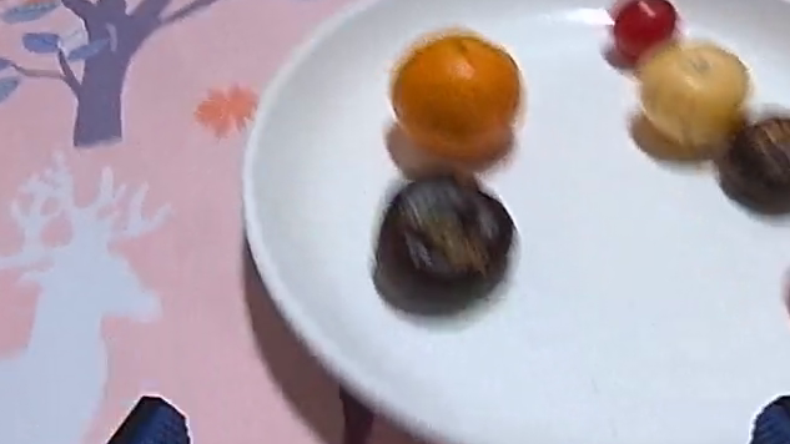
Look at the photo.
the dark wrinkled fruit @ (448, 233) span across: 4.1 cm.
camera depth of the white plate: 22.0 cm.
